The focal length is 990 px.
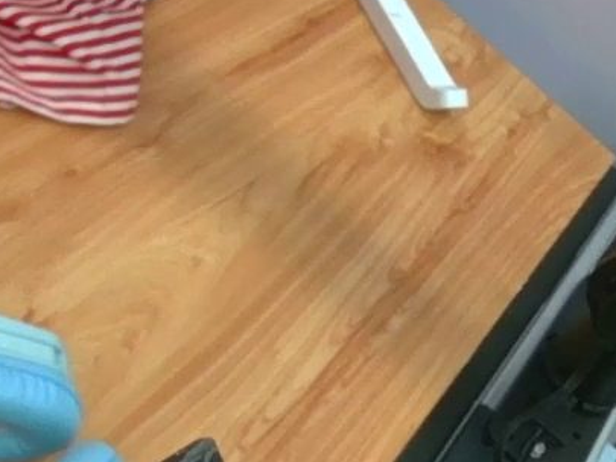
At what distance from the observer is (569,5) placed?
2.931 ft

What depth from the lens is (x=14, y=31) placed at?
2.178ft

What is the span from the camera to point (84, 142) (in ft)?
2.124

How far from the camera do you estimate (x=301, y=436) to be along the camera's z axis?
22.80 inches

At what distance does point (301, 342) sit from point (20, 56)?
0.246m

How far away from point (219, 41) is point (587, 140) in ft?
1.118

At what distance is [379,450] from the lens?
0.594 meters

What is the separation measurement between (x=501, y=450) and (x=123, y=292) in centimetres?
25.2

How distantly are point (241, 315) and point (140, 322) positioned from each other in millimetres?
62

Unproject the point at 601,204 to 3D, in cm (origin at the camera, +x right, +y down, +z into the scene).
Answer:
(25.4, -2.4, 83.5)

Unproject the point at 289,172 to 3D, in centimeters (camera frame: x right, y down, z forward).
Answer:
(-1.0, -3.9, 70.3)

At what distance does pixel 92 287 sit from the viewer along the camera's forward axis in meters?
0.587

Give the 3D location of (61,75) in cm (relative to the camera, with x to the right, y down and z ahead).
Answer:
(-14.9, -9.5, 66.0)

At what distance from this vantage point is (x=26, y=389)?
442 mm

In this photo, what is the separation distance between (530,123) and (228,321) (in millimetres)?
370

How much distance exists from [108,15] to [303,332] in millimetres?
247

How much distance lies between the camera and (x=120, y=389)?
0.554m

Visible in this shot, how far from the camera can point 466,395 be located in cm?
64.8
